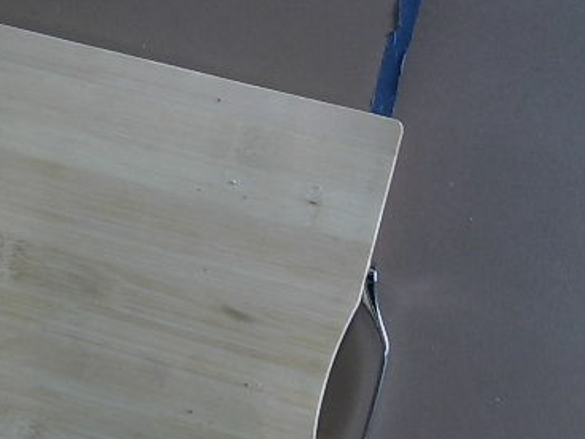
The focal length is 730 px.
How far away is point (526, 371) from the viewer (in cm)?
33.2

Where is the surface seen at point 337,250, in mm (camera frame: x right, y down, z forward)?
(20, 14, 327)

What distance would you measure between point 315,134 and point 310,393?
115mm

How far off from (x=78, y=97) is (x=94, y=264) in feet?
0.254

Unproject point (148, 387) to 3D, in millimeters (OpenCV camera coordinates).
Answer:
(-65, 76, 327)

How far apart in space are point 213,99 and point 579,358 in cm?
20.0

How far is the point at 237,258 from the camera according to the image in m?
0.328

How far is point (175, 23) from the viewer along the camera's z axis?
13.53 inches

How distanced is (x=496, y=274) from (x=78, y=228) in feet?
0.624

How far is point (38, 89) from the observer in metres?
0.336

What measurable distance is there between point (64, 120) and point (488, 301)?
0.210 m

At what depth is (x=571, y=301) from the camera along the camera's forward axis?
0.333 m

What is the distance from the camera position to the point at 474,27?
13.33 inches

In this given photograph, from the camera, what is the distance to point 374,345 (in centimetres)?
33.4

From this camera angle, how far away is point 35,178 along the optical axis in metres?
0.333

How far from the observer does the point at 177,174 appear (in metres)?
0.331

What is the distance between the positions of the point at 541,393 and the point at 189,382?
6.17 inches

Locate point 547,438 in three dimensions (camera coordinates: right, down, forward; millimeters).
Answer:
(113, 97, 331)
